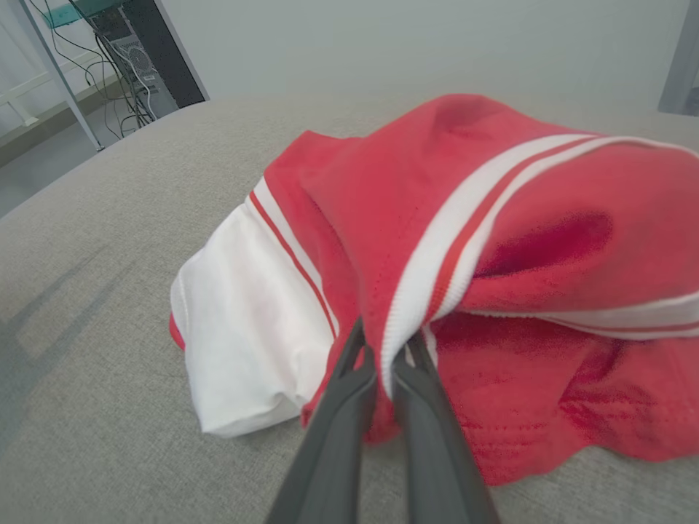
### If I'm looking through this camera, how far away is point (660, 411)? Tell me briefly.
In this image, the depth of point (660, 411) is roughly 9.6 cm.

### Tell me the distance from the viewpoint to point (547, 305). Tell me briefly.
In this image, the depth of point (547, 305) is roughly 8.9 cm.

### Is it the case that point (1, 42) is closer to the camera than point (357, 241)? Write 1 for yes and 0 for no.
0

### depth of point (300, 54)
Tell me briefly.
Along the camera's viewing axis, point (300, 54) is 75.0 cm out.

